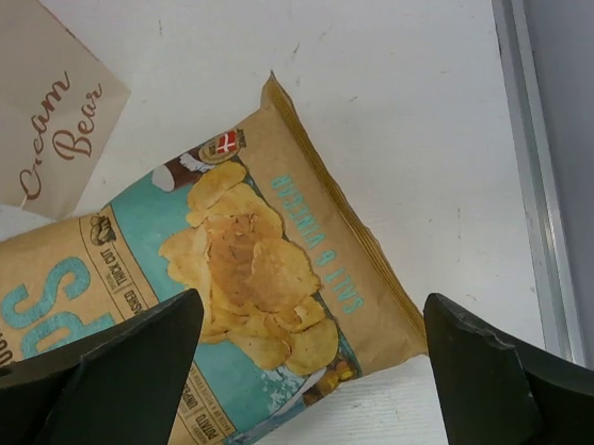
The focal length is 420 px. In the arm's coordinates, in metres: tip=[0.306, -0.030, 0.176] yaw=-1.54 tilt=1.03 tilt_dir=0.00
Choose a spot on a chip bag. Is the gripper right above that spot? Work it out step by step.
Chip bag: at (242, 220)
Where the gripper would land: (311, 307)
Offset right in the picture ≈ -0.040 m
Offset up in the picture ≈ 0.048 m
Picture right, in the arm's axes = (cos(yaw), sin(yaw)) = (cos(-1.54), sin(-1.54)) = (0.031, -1.000)
Picture up, in the arm's axes = (-sin(yaw), cos(yaw)) = (1.000, 0.031)
Move = offset right × picture right + offset up × picture up = -0.040 × (0.031, -1.000) + 0.048 × (1.000, 0.031) = (0.047, 0.041) m
Goal = tip + move = (0.306, -0.030) + (0.047, 0.041) = (0.353, 0.011) m
Length of the move = √(0.047² + 0.041²) = 0.062 m
Lined up (within 0.02 m)? 0.062 ≥ 0.02, so no
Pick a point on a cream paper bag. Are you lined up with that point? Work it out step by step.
Cream paper bag: at (55, 101)
Where the gripper would land: (311, 307)
Offset right in the picture ≈ -0.150 m
Offset up in the picture ≈ 0.119 m
Picture right, in the arm's axes = (cos(yaw), sin(yaw)) = (cos(-1.54), sin(-1.54)) = (0.031, -1.000)
Picture up, in the arm's axes = (-sin(yaw), cos(yaw)) = (1.000, 0.031)
Move = offset right × picture right + offset up × picture up = -0.150 × (0.031, -1.000) + 0.119 × (1.000, 0.031) = (0.114, 0.154) m
Goal = tip + move = (0.306, -0.030) + (0.114, 0.154) = (0.420, 0.124) m
Length of the move = √(0.114² + 0.154²) = 0.192 m
Lined up (within 0.02 m)? 0.192 ≥ 0.02, so no
